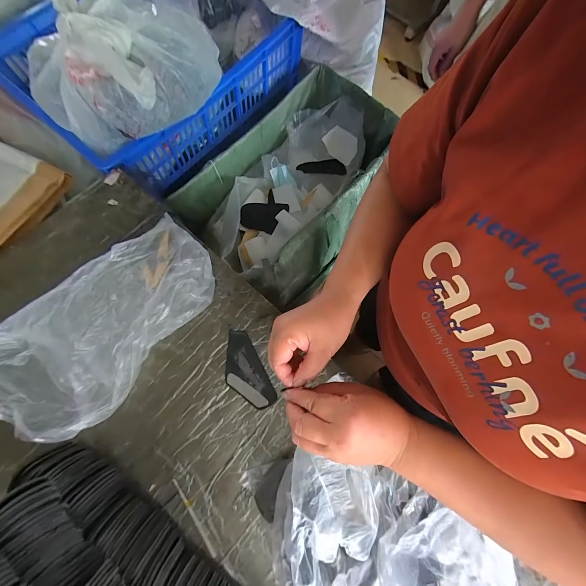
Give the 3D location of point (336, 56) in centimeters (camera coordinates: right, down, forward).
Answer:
(12.8, -69.3, 81.7)

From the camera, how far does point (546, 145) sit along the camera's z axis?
0.563ft

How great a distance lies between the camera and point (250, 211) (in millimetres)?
806

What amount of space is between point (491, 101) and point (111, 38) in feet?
1.85

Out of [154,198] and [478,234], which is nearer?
[478,234]

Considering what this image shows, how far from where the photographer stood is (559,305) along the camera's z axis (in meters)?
0.18

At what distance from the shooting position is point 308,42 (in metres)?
0.78

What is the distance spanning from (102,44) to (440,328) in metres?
0.64

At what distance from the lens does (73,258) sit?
1.772ft

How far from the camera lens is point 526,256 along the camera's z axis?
191mm

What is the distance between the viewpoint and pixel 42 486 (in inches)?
12.79

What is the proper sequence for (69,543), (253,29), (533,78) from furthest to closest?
(253,29) > (69,543) > (533,78)

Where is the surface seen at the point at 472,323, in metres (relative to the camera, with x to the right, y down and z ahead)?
(0.144, 0.025, 0.224)

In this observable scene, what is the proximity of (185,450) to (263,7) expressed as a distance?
1031 millimetres

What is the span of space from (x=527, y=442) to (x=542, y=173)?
0.18m

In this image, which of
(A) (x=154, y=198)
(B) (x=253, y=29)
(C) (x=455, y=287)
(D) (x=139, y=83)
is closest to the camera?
(C) (x=455, y=287)

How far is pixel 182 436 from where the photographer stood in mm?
466

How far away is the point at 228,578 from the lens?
1.368 ft

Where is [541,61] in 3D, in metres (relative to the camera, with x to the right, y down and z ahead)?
(0.146, -0.136, 0.163)

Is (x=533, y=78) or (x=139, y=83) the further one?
(x=139, y=83)

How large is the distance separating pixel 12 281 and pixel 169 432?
0.41m

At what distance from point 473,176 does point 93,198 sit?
63.7cm

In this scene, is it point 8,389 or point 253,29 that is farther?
point 253,29
